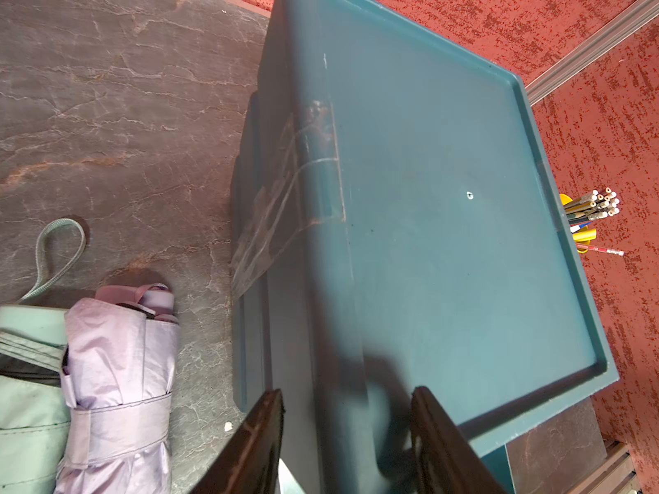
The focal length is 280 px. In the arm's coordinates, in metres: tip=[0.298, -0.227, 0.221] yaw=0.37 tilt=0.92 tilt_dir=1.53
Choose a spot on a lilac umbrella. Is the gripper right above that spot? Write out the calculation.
Lilac umbrella: at (122, 326)
Spot straight below the gripper: (346, 402)
Offset right in the image ≈ -0.092 m
Offset up in the image ≈ 0.030 m
Image right, in the arm's axes = (cos(yaw), sin(yaw)) = (cos(0.37), sin(0.37)) = (0.932, 0.362)
Image up, in the arm's axes = (-sin(yaw), cos(yaw)) = (-0.362, 0.932)
Move = offset right × image right + offset up × image up = -0.092 × (0.932, 0.362) + 0.030 × (-0.362, 0.932) = (-0.097, -0.005) m
Goal = tip + move = (0.298, -0.227) + (-0.097, -0.005) = (0.201, -0.232) m
Length of the move = √((-0.097)² + (-0.005)²) = 0.097 m
Lined up (within 0.02 m)? 0.097 ≥ 0.02, so no
